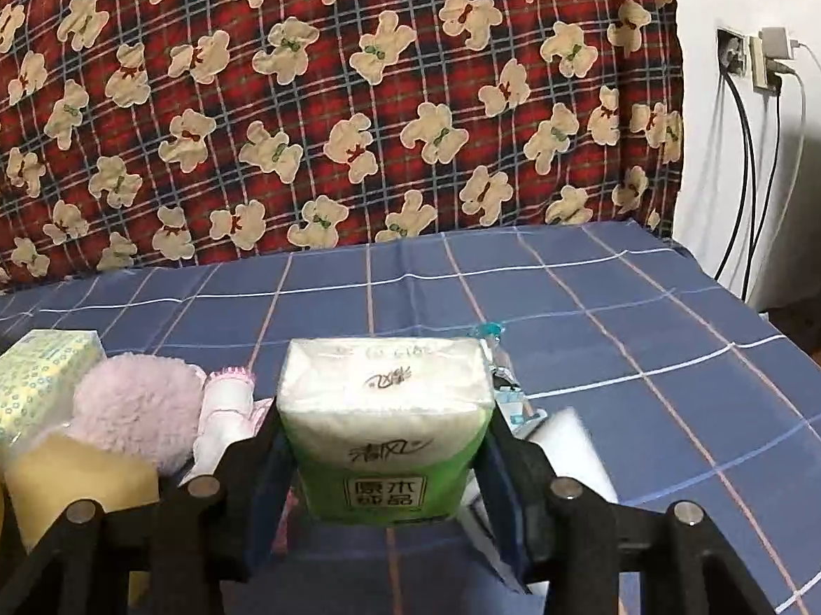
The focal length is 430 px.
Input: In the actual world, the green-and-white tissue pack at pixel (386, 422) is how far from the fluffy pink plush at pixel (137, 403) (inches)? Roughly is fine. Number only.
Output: 5
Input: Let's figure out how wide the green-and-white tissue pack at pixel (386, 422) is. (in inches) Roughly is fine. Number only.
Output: 2
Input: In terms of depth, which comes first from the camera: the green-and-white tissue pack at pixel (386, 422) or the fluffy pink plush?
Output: green-and-white tissue pack
